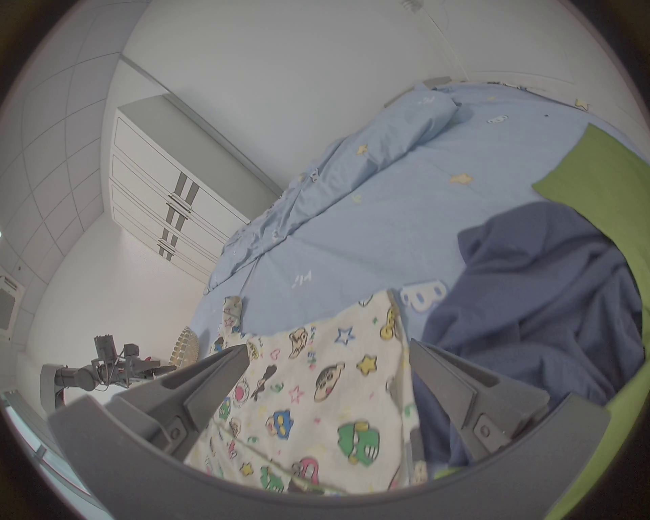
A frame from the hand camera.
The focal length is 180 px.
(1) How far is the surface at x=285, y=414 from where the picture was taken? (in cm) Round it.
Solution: around 18 centimetres
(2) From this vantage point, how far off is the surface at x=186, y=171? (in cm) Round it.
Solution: around 95 centimetres
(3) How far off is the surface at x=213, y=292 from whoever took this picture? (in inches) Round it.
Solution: around 37 inches
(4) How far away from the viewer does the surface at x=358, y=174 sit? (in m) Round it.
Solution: around 0.41 metres
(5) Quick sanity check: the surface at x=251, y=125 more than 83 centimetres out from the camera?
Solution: yes
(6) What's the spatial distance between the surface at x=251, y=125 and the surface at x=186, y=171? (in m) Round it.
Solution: around 0.64 metres
